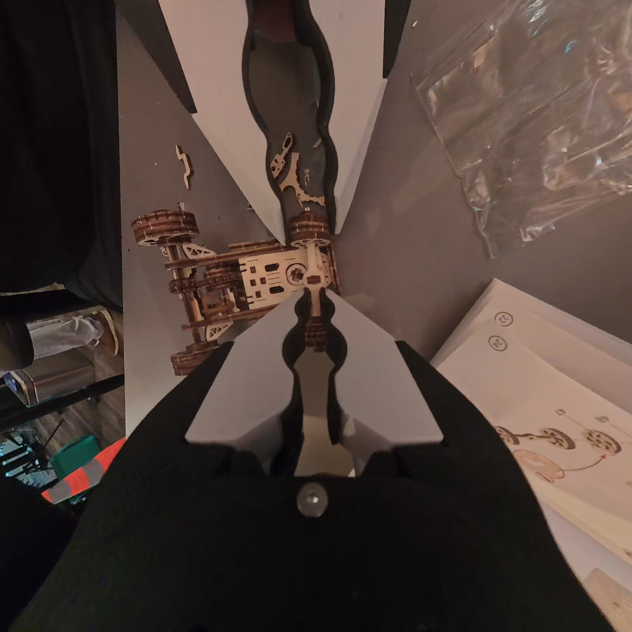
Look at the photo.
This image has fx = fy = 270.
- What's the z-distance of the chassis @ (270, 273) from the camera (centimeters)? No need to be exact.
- Close to 15 cm.
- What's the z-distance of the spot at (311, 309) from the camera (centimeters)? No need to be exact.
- Close to 14 cm.
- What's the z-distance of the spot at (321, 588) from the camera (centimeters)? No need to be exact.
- Close to 4 cm.
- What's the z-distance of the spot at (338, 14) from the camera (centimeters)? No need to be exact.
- Close to 8 cm.
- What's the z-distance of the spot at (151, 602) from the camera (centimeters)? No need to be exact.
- Close to 4 cm.
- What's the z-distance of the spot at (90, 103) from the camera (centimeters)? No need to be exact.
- Close to 25 cm.
